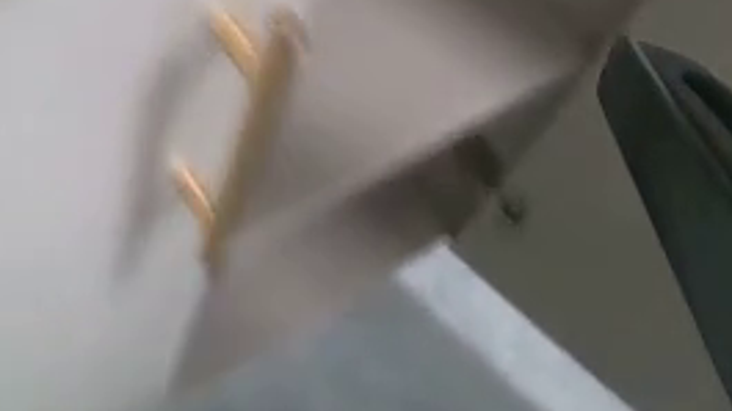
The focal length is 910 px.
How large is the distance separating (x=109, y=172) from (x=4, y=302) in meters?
0.085

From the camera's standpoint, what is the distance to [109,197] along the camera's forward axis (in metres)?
0.346

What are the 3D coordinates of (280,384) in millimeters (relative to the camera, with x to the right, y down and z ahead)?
(-92, 185, 960)

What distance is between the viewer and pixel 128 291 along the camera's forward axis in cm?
45.4

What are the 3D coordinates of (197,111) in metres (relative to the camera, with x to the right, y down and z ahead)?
(-0.064, -0.035, 0.334)

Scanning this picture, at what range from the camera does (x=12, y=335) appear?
0.397 metres

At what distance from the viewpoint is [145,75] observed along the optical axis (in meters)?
0.285

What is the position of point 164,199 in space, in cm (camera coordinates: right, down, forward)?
(-8.8, -0.2, 38.7)

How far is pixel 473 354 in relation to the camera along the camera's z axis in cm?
106.9

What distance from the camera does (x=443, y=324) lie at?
1068mm

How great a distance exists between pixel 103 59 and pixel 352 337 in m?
0.779

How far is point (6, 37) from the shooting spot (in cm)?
21.8

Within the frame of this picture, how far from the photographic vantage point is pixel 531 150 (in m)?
0.840

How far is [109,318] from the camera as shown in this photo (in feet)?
1.537
